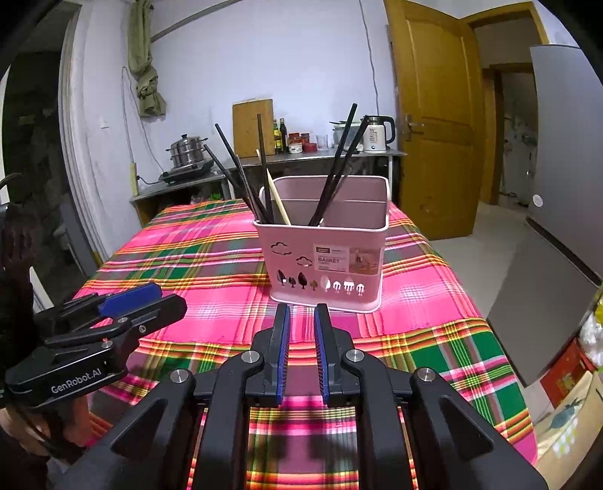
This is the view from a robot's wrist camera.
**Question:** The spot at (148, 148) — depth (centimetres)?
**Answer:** 138.7 cm.

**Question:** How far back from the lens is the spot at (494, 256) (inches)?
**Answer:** 55.4 in.

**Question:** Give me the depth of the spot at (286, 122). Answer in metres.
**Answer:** 1.528 m.

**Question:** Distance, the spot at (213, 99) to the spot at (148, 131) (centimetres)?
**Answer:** 60.7 cm.

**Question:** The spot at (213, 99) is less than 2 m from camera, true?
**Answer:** Yes.

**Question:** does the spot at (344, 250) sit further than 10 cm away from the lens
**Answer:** Yes.

